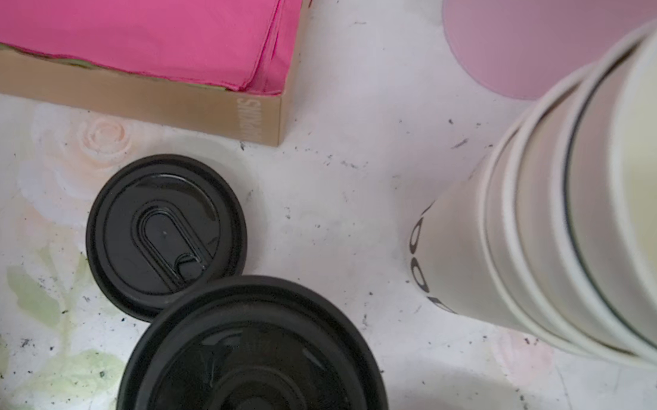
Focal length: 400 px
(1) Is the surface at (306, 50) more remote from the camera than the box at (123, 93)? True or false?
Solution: true
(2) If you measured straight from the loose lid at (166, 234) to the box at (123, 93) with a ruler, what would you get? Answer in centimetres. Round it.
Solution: about 8 cm
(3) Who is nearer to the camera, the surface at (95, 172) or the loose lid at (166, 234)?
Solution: the loose lid at (166, 234)
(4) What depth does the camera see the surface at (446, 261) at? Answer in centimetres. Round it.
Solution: about 17 cm
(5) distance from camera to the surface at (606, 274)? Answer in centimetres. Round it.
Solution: about 10 cm
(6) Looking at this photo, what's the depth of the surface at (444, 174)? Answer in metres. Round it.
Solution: about 0.27 m
